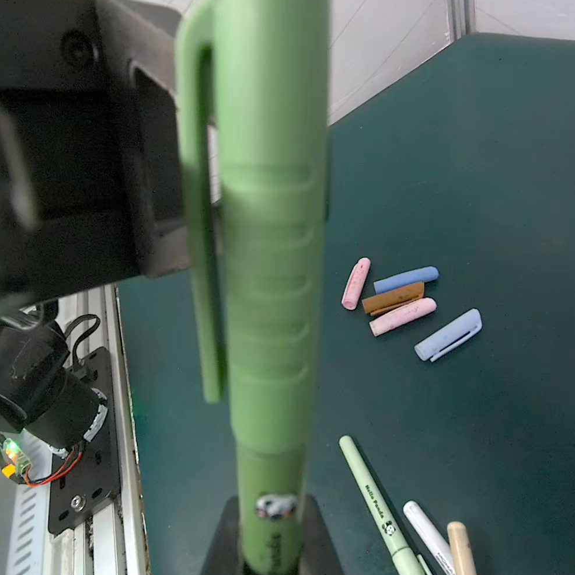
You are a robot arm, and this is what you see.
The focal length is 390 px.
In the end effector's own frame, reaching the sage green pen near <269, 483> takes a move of 0.1 centimeters to the right, 3.5 centimeters up and 1.9 centimeters back.
